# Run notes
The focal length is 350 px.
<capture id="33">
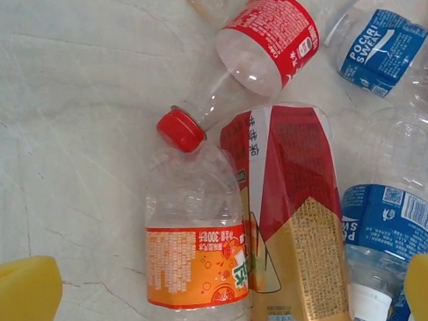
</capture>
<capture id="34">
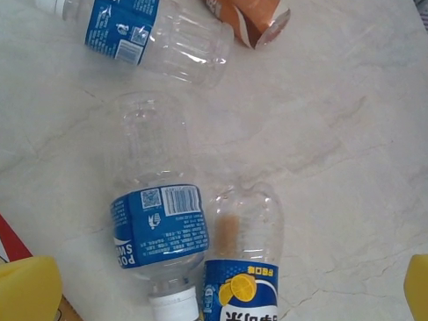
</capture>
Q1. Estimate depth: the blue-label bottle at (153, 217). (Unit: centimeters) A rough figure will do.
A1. 22 cm

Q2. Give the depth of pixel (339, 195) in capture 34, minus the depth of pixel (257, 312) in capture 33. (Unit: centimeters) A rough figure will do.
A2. 18 cm

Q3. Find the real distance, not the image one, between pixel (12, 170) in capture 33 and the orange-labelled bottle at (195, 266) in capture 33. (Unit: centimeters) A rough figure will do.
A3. 13 cm

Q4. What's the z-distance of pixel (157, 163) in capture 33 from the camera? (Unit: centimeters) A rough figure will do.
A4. 20 cm

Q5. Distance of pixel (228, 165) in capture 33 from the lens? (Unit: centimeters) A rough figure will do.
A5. 19 cm

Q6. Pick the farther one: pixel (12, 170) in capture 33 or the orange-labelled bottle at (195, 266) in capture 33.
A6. Pixel (12, 170) in capture 33

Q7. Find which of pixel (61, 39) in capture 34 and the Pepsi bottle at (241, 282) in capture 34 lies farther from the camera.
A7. Pixel (61, 39) in capture 34

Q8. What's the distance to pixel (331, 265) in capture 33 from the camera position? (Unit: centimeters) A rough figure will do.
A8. 20 cm

